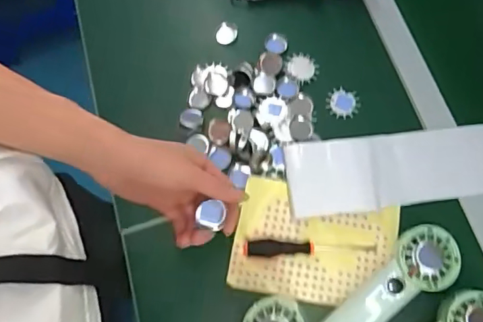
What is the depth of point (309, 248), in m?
0.561
